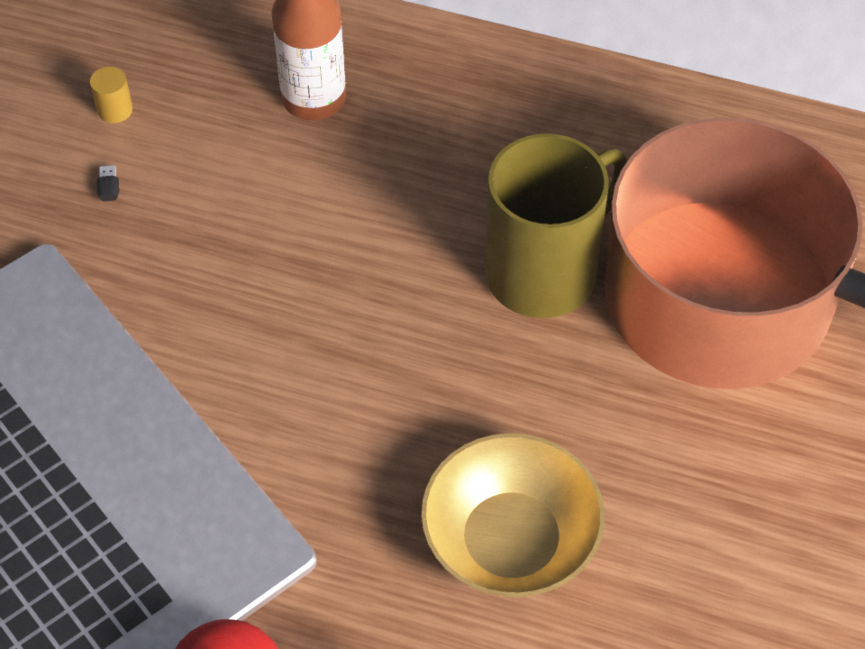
> What's the camera depth reading for the mug at x=547, y=195?
1.26 metres
> What's the camera's distance to pixel x=354, y=100?
1.37 metres
> What depth does the camera see the pot at x=731, y=251 at?
1.28 metres
> Depth check: is pixel x=31, y=488 in front of pixel x=237, y=89 from the camera's point of view?
Yes
> What depth does the camera see the USB stick at x=107, y=184 at?
1.31 metres
> I need to know: is the cylinder at x=111, y=95 over 3 metres from the camera?
No
